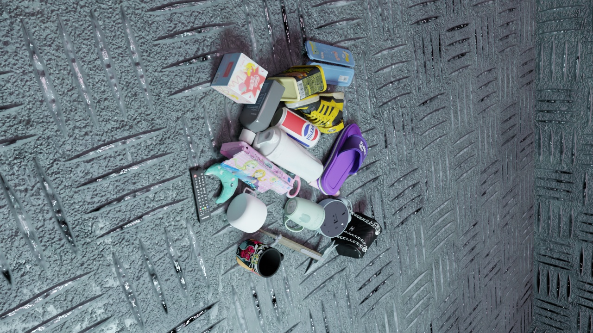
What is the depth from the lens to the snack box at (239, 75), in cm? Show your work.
Opposite edges: (218, 68), (261, 87)
Real size parallel to the image plane ≈ 11.9 cm
Size in pixels = √((261 - 218)² + (87 - 68)²) = 47 px
Focal length ≈ 430 px
Depth = focal length · real size / size in pixels = 430 · 11.9 / 47 = 108.9 cm
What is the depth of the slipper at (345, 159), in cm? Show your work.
Opposite edges: (357, 125), (323, 193)
Real size parallel to the image plane ≈ 24.5 cm
Size in pixels = √((357 - 323)² + (193 - 125)²) = 76 px
Depth = focal length · real size / size in pixels = 430 · 24.5 / 76 = 138.6 cm
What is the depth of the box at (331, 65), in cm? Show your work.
Opposite edges: (306, 64), (354, 64)
Real size parallel to the image plane ≈ 14.7 cm
Size in pixels = 354 - 306 = 48 px
Depth = focal length · real size / size in pixels = 430 · 14.7 / 48 = 131.7 cm
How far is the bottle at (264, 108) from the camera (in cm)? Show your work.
Opposite edges: (272, 79), (244, 141)
Real size parallel to the image plane ≈ 17.8 cm
Size in pixels = √((272 - 244)² + (141 - 79)²) = 68 px
Depth = focal length · real size / size in pixels = 430 · 17.8 / 68 = 112.6 cm
